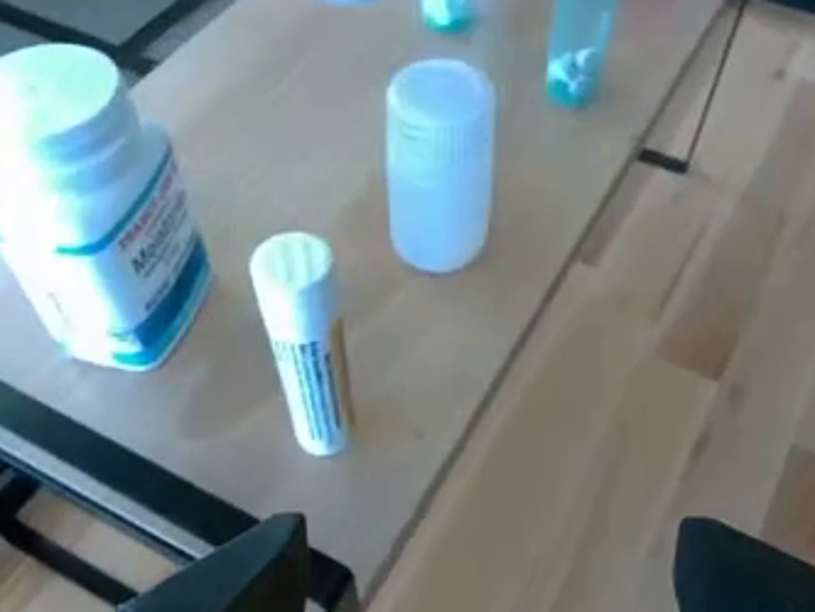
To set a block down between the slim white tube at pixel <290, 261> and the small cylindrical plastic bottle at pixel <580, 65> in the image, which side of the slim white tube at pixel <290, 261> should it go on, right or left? right
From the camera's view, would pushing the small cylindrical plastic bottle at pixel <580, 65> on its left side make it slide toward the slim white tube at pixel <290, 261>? no
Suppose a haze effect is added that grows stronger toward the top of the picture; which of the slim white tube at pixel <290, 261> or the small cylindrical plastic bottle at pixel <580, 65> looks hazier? the small cylindrical plastic bottle
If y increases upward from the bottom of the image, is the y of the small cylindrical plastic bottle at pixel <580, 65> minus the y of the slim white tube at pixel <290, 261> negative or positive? positive
